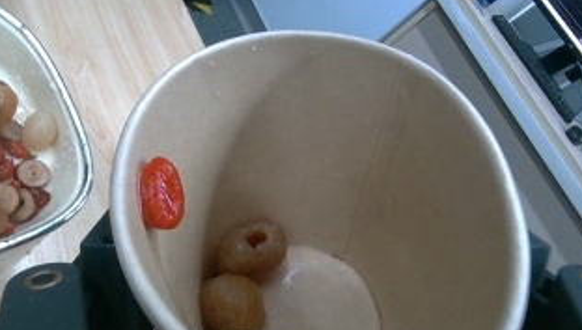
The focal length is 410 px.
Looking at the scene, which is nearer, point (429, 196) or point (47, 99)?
point (429, 196)

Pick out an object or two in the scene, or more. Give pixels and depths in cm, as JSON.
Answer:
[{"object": "paper cup", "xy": [383, 181], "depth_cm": 12.0}]

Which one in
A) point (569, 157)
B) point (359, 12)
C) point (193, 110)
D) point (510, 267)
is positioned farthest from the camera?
point (359, 12)

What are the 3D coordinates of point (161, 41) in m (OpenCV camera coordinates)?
(-0.155, -0.147, 0.475)

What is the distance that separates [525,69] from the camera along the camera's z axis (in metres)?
1.350

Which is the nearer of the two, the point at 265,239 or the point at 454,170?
the point at 454,170

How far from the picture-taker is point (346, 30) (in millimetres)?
1529

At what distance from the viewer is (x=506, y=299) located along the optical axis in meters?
0.067

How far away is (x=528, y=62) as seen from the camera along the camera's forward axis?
1394 mm

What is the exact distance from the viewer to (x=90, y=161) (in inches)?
7.90

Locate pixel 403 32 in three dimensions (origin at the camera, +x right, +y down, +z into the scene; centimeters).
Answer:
(37.3, -44.2, 139.5)

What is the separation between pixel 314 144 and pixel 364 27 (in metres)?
1.461

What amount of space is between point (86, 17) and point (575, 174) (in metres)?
1.223

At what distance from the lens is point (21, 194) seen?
184mm

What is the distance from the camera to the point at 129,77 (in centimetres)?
41.5

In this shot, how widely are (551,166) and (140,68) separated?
1.133 m

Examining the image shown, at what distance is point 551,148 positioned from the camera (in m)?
1.148

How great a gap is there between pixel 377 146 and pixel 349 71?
0.023 m
